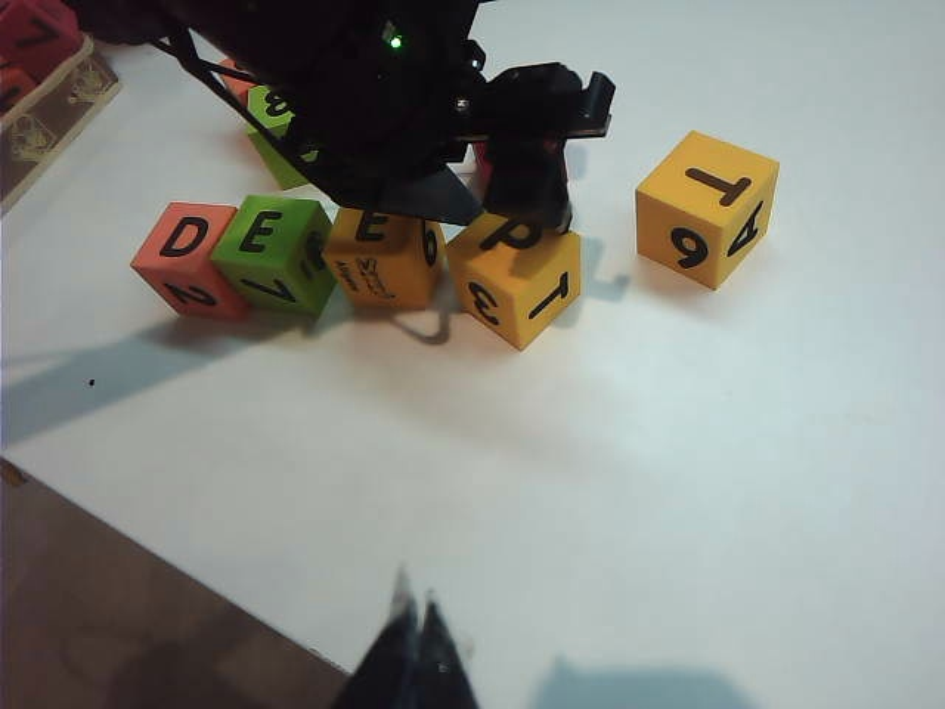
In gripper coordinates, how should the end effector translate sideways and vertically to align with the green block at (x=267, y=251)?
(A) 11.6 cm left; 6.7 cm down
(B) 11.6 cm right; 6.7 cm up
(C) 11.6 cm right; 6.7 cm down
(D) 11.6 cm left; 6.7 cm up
(A)
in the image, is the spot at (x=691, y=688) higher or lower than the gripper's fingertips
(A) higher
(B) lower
(B)
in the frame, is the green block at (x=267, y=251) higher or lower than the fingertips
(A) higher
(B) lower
(A)
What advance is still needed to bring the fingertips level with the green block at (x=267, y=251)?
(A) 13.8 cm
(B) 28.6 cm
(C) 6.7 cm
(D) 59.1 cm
(B)
